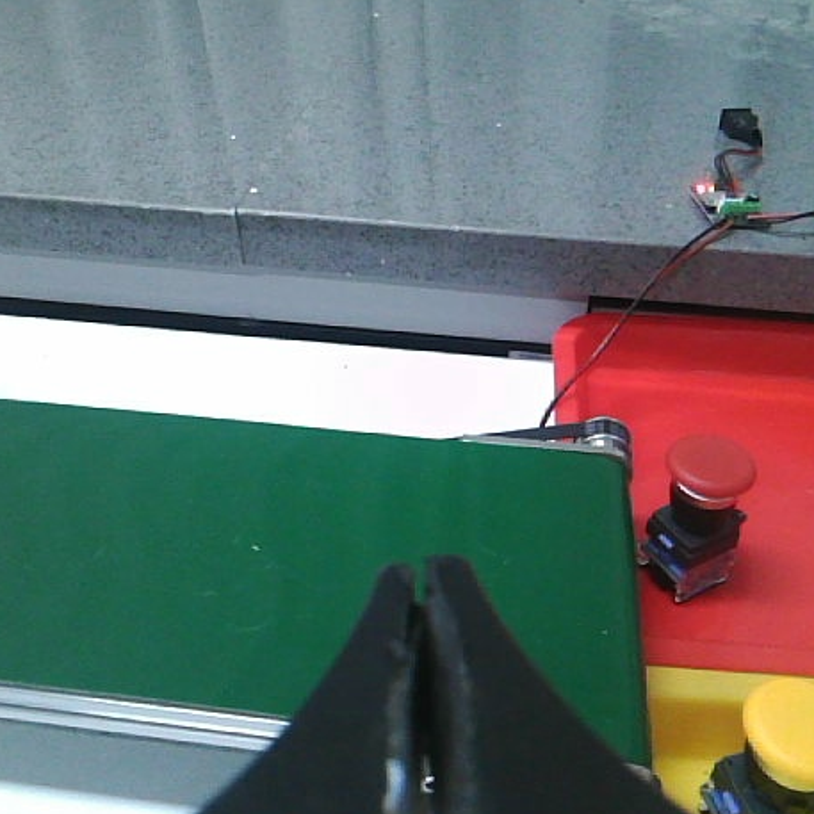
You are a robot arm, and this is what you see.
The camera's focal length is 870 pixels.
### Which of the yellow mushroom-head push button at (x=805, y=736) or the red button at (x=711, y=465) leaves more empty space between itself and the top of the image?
The yellow mushroom-head push button

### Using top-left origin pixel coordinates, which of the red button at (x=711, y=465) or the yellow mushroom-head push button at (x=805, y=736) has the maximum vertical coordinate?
The yellow mushroom-head push button

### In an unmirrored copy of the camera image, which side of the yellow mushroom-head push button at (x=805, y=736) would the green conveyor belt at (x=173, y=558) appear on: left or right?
Left

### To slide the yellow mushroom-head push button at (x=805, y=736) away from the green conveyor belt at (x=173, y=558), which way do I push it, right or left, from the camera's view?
Right

